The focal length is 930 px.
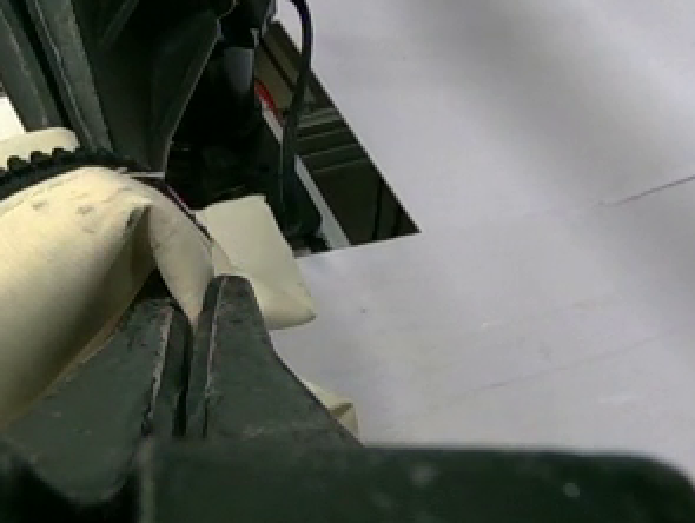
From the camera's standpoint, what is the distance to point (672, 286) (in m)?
0.433

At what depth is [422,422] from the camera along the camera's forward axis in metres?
0.373

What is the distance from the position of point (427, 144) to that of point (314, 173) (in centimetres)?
6.4

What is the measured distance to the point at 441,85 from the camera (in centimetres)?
53.9

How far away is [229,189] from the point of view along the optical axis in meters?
0.456

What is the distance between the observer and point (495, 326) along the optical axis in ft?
1.350

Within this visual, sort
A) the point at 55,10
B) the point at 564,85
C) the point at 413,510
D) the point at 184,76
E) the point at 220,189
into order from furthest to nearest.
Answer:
the point at 564,85
the point at 220,189
the point at 184,76
the point at 55,10
the point at 413,510

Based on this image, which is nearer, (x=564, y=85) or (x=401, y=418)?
(x=401, y=418)

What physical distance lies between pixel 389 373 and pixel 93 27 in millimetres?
240

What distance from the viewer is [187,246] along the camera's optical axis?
129 mm

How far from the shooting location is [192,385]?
9.9cm

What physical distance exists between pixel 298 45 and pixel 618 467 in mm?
543

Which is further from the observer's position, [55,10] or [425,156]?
[425,156]

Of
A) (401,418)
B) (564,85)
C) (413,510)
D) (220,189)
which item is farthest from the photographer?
(564,85)

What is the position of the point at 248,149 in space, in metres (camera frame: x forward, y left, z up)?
(0.470, 0.051, 0.057)

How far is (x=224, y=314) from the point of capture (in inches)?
4.85

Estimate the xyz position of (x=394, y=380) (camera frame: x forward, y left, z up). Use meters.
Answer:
(0.387, -0.018, -0.048)

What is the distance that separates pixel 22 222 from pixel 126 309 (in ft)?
0.061

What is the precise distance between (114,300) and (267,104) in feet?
1.343

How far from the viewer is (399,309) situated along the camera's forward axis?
41.5cm

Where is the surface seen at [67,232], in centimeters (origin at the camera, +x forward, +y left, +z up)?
(11.8, 3.7, 0.4)

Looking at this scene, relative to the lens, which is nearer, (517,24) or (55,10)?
(55,10)

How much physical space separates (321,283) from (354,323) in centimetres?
2.7
